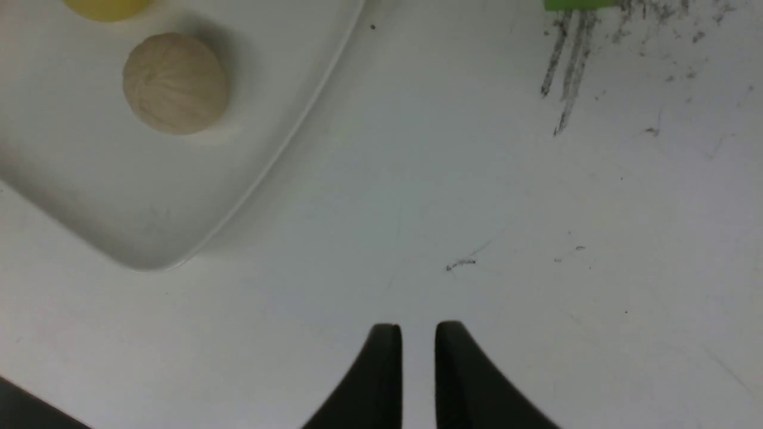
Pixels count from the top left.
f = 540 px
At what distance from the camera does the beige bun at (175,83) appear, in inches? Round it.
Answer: 11 in
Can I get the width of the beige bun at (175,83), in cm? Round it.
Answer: 5 cm
